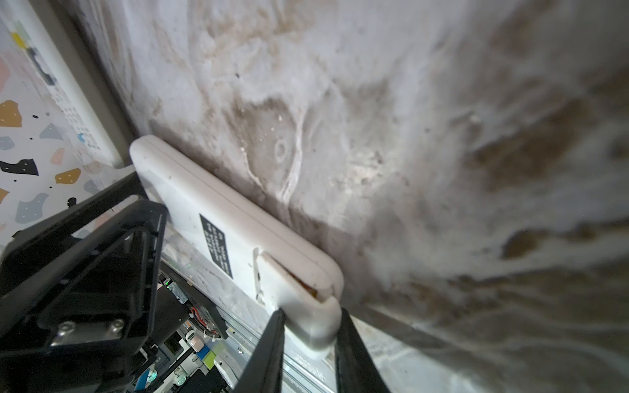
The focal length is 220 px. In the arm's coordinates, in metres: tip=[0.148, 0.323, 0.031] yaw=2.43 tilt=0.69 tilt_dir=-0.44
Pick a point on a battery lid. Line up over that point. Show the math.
Battery lid: pixel (278, 282)
Spot straight below the gripper: (306, 321)
Error right in the picture ~ -0.008 m
Error up in the picture ~ 0.025 m
Picture right, in the arm's axes = (cos(yaw), sin(yaw)) = (cos(2.43), sin(2.43)) = (-0.757, 0.653)
Picture up, in the arm's axes = (-sin(yaw), cos(yaw)) = (-0.653, -0.757)
Move = error right * picture right + error up * picture up = -0.008 * (-0.757, 0.653) + 0.025 * (-0.653, -0.757) = (-0.010, -0.024) m
Goal = tip + move = (0.148, 0.323) + (-0.010, -0.024) = (0.138, 0.299) m
Distance to move = sqrt((-0.010)**2 + (-0.024)**2) = 0.026 m
Lined up to begin with (within 0.02 m)? 0.026 >= 0.02, so no
